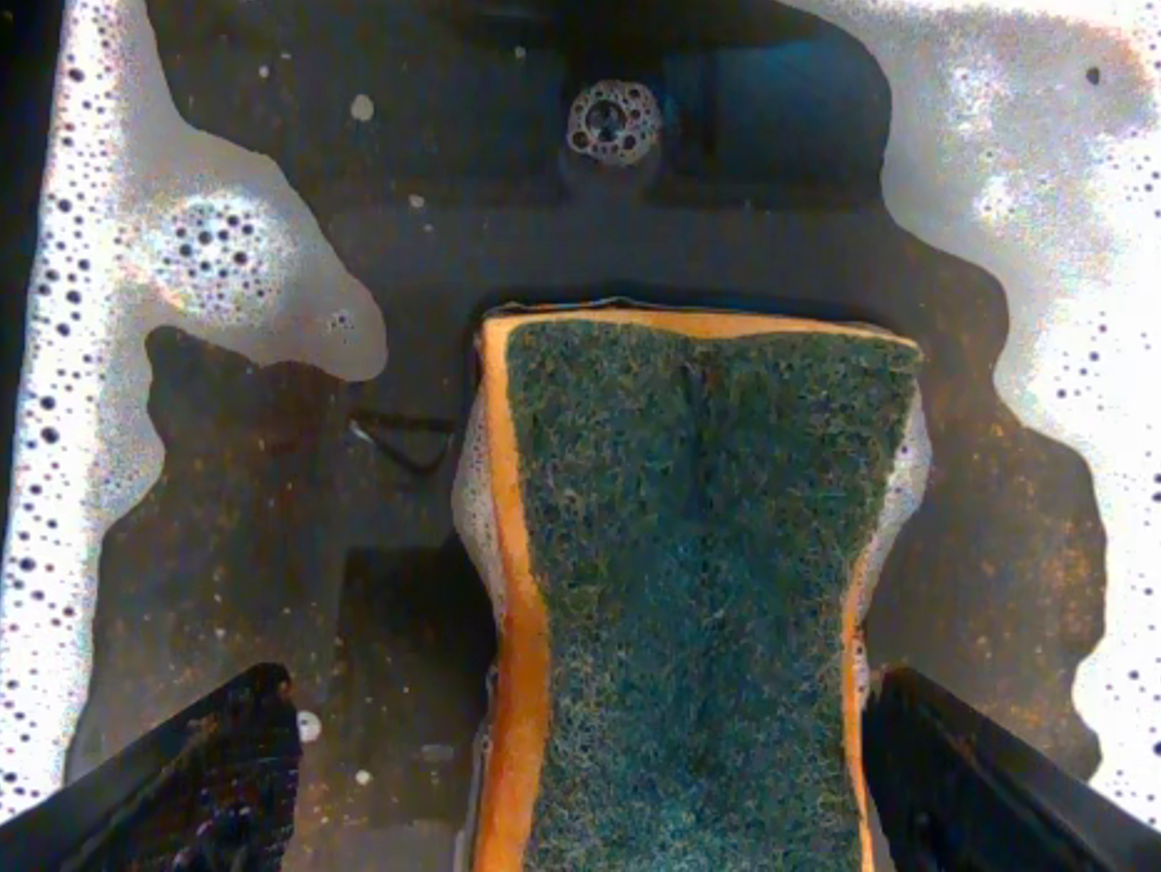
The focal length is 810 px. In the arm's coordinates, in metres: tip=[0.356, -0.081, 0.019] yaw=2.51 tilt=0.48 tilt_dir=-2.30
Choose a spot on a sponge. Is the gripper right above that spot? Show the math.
Sponge: at (696, 432)
Where the gripper would land: (576, 712)
Error right in the picture ≈ 0.014 m
Error up in the picture ≈ 0.034 m
Picture right, in the arm's axes = (cos(yaw), sin(yaw)) = (cos(2.51), sin(2.51)) = (-0.807, 0.590)
Picture up, in the arm's axes = (-sin(yaw), cos(yaw)) = (-0.590, -0.807)
Move = error right · picture right + error up · picture up = 0.014 · (-0.807, 0.590) + 0.034 · (-0.590, -0.807) = (-0.031, -0.019) m
Goal = tip + move = (0.356, -0.081) + (-0.031, -0.019) = (0.325, -0.100) m
Distance to move = √((-0.031)² + (-0.019)²) = 0.036 m
Lined up (within 0.02 m)? 0.036 ≥ 0.02, so no
